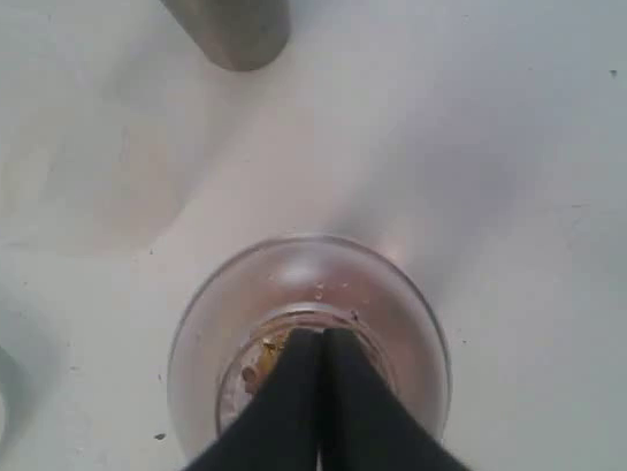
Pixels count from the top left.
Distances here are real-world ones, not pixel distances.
1. I'd like to know the distance between point column 537, row 113 and point column 56, row 344.
31cm
2. I'd like to know the distance between point column 132, row 38 and point column 283, row 380.
32cm
3. I'd like to know the distance between point column 41, row 390 and point column 354, row 24.
29cm
4. Depth estimate for point column 41, row 390, please.
34cm
5. Which of the two, point column 140, row 426 or point column 283, row 380, is further from the camera?
Point column 140, row 426
6. How far off is point column 132, row 38 from whoever took this picture?
36cm
7. What distance is point column 56, row 344 from the camera at?
34cm
8. What's the distance from my viewpoint to point column 354, row 24?
35cm
